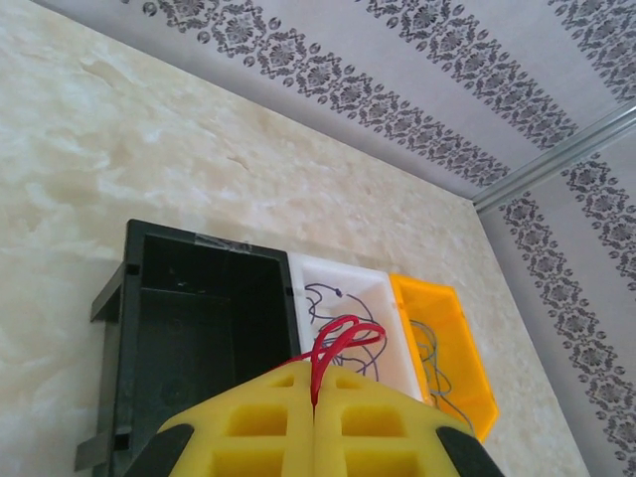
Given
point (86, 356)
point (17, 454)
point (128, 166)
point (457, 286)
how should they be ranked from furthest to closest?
point (457, 286) > point (128, 166) > point (86, 356) > point (17, 454)

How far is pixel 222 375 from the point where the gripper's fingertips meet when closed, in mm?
236

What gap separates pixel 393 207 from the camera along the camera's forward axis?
2.031ft

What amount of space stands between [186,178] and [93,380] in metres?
0.201

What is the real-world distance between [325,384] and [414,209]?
0.616 meters

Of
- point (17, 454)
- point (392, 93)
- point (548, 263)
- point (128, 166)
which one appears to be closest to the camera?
point (17, 454)

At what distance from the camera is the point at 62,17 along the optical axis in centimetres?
37.7

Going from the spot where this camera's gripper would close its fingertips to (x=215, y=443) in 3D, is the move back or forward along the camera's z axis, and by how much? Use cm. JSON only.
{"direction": "back", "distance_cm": 3.4}

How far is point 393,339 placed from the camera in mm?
350

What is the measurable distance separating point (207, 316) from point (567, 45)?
603 millimetres

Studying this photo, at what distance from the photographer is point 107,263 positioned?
0.967 ft

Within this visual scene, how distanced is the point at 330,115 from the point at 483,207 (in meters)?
0.460

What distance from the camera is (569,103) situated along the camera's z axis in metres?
0.649

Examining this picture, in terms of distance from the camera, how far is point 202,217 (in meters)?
0.372

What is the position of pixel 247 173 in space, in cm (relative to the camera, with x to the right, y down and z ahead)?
(-7.1, -7.7, 44.1)

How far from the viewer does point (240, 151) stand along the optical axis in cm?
45.1

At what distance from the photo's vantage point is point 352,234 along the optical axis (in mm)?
514

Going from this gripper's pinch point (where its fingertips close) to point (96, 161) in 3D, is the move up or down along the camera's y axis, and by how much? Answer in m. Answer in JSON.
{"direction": "up", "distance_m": 0.102}

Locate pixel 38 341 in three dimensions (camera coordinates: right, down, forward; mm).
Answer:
(-172, 63, 244)

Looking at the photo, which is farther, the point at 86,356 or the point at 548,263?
the point at 548,263

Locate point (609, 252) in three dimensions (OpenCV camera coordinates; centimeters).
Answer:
(52.3, 1.9, 67.7)

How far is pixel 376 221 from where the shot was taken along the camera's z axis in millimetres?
568

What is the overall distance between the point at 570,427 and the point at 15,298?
819 millimetres

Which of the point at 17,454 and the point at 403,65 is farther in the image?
the point at 403,65

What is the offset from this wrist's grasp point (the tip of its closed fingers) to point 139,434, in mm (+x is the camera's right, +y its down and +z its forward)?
(-113, 92, 159)

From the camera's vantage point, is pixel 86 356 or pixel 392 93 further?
pixel 392 93

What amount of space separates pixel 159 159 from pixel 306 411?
0.352 m
